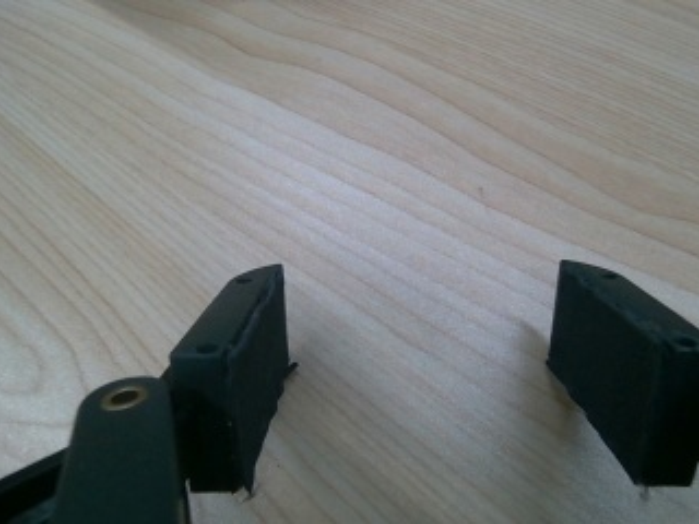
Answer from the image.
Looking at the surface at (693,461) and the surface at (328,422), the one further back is the surface at (328,422).
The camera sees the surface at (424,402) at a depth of 10 centimetres.
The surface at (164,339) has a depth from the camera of 11 centimetres.
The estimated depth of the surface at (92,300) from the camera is 12 centimetres.
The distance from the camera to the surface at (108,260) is 12 centimetres.
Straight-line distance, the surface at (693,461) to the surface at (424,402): 5 centimetres.
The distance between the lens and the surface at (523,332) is 11 centimetres.
